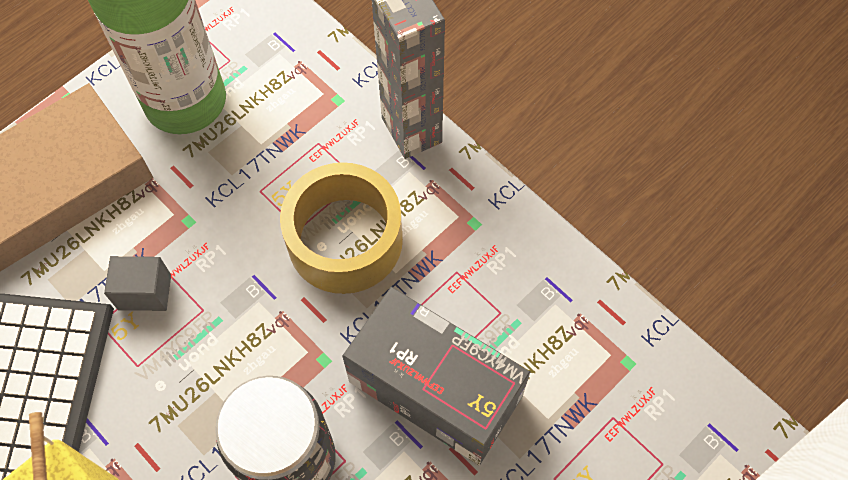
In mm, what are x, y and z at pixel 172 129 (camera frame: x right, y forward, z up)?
(-223, 887, 98)

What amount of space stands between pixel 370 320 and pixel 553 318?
6.49 inches

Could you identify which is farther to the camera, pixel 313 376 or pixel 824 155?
pixel 824 155

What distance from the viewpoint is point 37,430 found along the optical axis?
0.390 meters

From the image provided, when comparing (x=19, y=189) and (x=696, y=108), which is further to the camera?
(x=696, y=108)

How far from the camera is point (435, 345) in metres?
0.737

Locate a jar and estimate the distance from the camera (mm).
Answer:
[274,432], 669 mm

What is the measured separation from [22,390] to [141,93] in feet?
0.852

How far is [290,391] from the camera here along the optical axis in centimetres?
68.1

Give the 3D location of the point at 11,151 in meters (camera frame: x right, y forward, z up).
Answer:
(-0.348, 0.844, 0.075)

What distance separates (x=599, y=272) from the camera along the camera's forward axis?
0.837 meters

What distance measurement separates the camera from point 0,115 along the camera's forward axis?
1994mm

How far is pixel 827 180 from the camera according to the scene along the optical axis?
1925 mm

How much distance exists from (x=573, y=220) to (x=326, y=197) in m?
1.102

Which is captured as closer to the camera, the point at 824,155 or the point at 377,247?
the point at 377,247

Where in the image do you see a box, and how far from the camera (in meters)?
(410, 71), 0.762 meters

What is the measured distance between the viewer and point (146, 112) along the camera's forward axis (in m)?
0.879

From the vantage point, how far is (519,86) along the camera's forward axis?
2.015 metres

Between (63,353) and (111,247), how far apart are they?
0.333 ft
